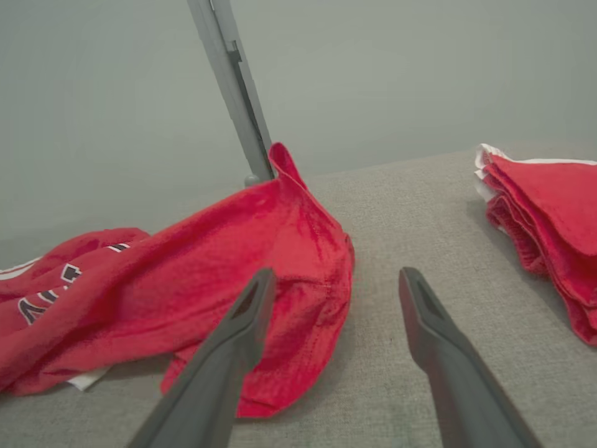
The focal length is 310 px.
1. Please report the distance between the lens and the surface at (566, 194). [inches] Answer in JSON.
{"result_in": 7.6}
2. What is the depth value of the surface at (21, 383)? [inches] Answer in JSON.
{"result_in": 8.0}
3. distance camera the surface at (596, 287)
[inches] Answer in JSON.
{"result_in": 5.7}
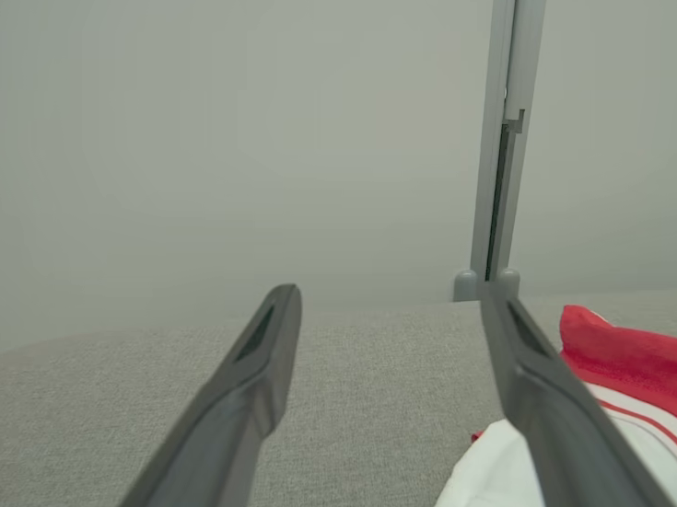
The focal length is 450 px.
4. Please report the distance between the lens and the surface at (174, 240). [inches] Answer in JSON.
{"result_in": 29.1}
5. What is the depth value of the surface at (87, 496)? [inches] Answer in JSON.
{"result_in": 10.2}
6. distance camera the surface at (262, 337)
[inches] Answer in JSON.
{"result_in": 3.6}
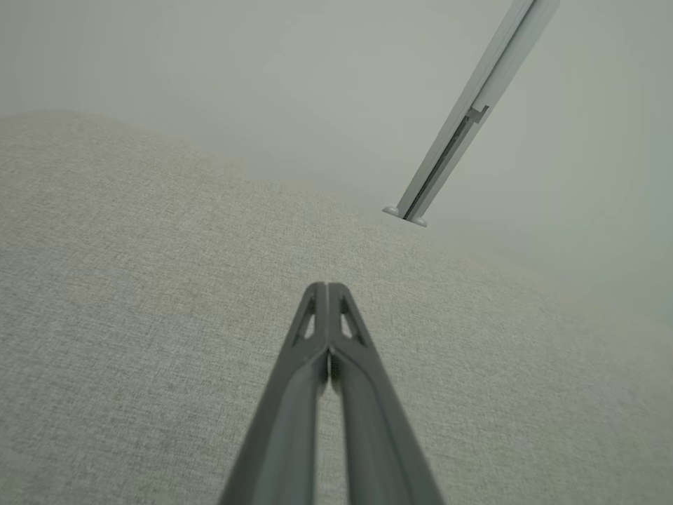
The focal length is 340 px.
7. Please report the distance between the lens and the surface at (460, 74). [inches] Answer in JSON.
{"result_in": 25.6}
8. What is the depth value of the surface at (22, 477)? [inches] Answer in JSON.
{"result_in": 5.0}
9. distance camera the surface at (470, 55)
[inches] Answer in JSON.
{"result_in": 24.9}
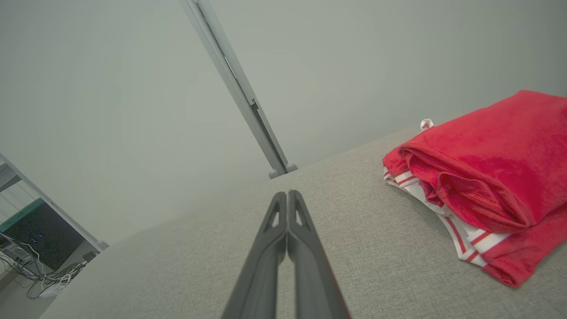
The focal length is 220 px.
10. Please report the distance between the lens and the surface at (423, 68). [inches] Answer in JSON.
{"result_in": 25.5}
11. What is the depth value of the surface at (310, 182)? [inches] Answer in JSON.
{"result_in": 16.3}
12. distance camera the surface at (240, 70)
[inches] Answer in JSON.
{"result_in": 26.7}
